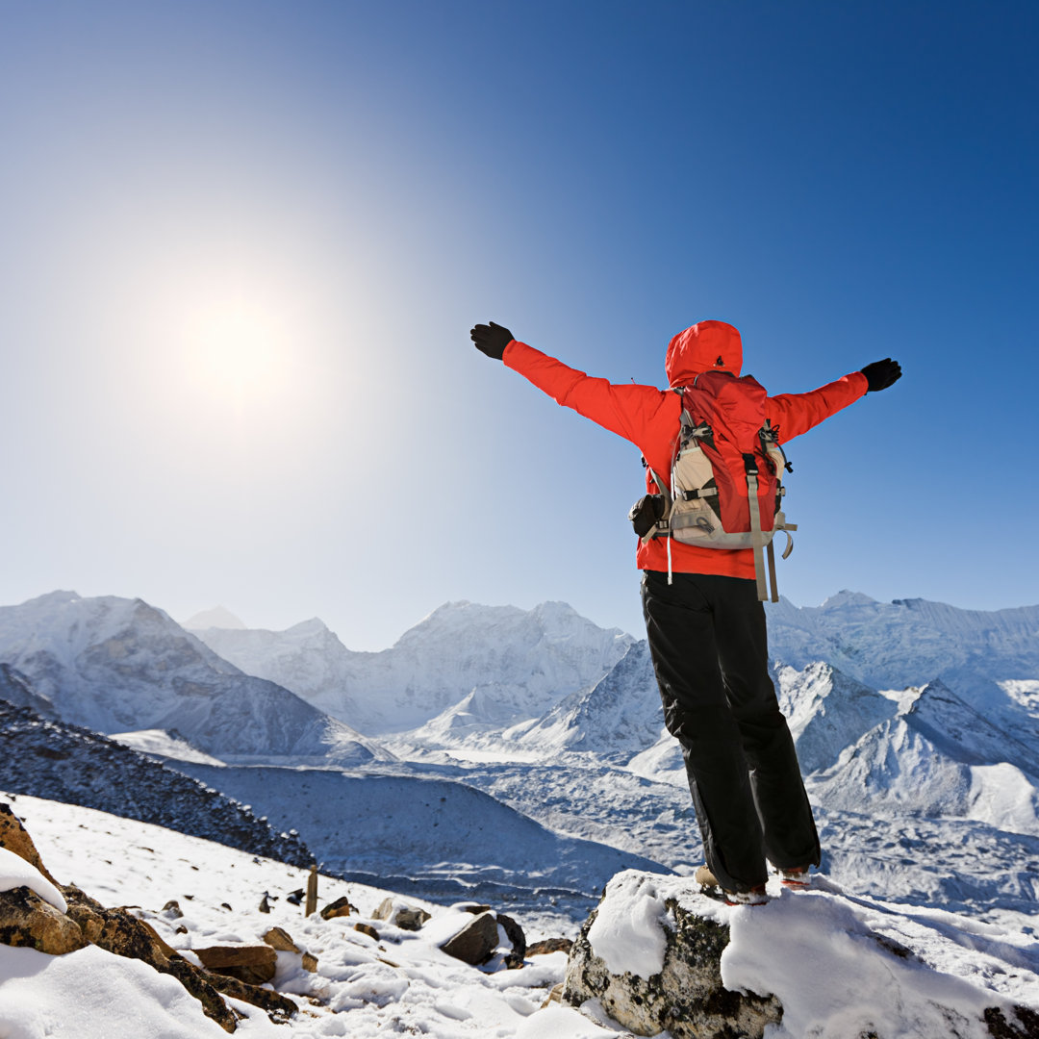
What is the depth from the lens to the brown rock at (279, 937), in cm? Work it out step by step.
Edges: (269, 928), (298, 952)
Actual span parallel to the image plane ≈ 34.7 cm
Span in pixels = √((298 − 269)² + (952 − 928)²) = 38 px
Focal length ≈ 540 px
Depth = focal length × actual span / span in pixels = 540 × 34.7 / 38 = 493.1 cm
